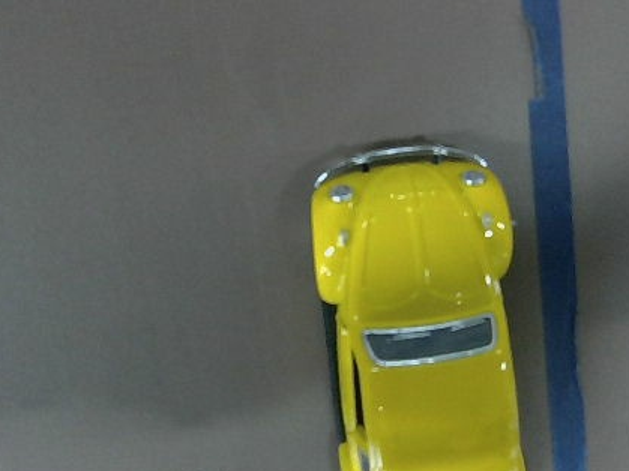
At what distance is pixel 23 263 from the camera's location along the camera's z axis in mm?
181

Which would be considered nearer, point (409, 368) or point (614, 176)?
point (409, 368)

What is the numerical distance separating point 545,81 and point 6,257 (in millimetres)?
143

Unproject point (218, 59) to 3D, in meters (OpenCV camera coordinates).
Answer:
(-0.023, -0.043, 0.174)

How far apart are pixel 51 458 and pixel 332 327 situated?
0.267 ft

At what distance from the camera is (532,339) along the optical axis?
0.187 m

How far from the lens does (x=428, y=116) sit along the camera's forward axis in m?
0.177

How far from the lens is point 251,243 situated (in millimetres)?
182

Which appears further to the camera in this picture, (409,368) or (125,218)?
(125,218)

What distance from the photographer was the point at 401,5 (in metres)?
0.173

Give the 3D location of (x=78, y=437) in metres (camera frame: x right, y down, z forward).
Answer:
(-0.062, 0.053, 0.189)

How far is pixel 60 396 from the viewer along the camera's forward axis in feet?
0.612

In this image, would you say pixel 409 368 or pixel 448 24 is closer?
pixel 409 368

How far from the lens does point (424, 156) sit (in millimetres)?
177

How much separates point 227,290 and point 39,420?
0.059 meters

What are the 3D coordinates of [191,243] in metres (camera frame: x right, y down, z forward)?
(-0.031, 0.002, 0.181)

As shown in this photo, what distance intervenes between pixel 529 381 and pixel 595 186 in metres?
0.057

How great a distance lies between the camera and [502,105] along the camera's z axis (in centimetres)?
17.7

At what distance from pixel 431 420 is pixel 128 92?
10.6 cm

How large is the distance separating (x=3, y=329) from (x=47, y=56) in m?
0.069

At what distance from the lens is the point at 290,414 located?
0.189 meters
